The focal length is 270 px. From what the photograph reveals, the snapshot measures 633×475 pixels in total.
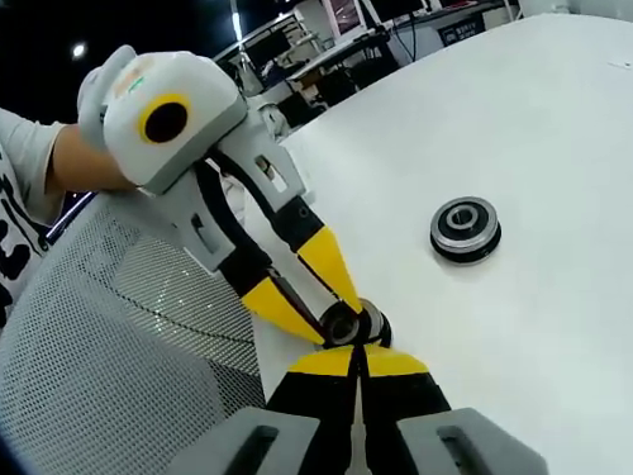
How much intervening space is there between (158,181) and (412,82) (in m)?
0.471

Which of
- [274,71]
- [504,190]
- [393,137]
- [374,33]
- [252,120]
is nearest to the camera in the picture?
[252,120]

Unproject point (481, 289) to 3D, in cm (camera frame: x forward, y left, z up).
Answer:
(12.2, -8.7, -2.9)

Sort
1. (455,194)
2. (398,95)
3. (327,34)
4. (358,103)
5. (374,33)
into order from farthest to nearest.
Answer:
1. (327,34)
2. (374,33)
3. (358,103)
4. (398,95)
5. (455,194)

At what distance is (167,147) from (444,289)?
0.156m

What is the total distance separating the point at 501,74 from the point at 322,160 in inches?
12.00

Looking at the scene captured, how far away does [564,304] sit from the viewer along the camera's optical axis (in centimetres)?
8.5

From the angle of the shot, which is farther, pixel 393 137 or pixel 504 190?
pixel 393 137

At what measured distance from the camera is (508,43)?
0.337m

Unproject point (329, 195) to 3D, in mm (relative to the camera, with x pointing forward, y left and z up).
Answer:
(281, -14, 44)

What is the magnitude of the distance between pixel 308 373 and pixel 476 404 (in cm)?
7.6

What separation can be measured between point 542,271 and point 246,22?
15.522 feet

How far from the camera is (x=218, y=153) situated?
0.131 m

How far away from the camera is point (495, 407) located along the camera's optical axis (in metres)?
0.080

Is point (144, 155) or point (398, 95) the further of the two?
point (398, 95)

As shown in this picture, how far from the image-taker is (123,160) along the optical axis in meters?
0.088

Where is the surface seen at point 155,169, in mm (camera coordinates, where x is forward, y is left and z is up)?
(98, 70, 28)

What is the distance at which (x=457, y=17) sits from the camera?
1.163m

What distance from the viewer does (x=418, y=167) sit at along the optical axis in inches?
8.93

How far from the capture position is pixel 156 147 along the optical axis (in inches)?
3.66

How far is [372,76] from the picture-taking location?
6.873ft

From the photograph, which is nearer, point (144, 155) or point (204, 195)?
point (144, 155)

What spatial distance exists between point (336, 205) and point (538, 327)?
0.205 m
